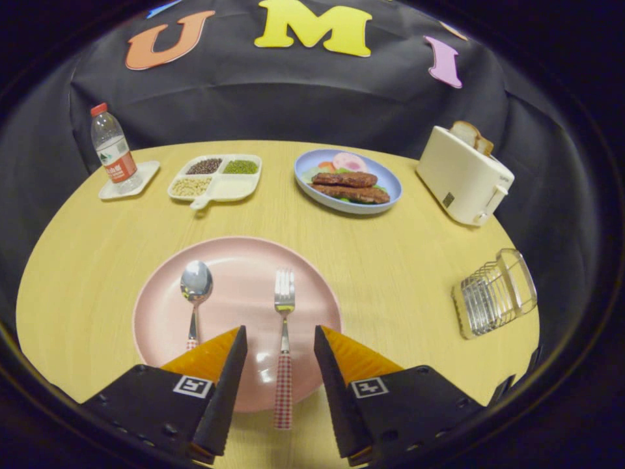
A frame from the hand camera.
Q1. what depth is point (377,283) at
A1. 24.3 centimetres.

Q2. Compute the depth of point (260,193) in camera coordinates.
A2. I'd say 32.9 centimetres.

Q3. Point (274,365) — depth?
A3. About 15.1 centimetres.

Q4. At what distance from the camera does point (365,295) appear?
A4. Roughly 22.9 centimetres.

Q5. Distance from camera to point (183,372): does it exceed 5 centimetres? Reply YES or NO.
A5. YES

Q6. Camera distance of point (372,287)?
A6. About 23.8 centimetres from the camera.

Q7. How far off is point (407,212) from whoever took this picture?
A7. Depth: 36.0 centimetres.

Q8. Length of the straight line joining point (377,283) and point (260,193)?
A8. The distance is about 23.6 centimetres.

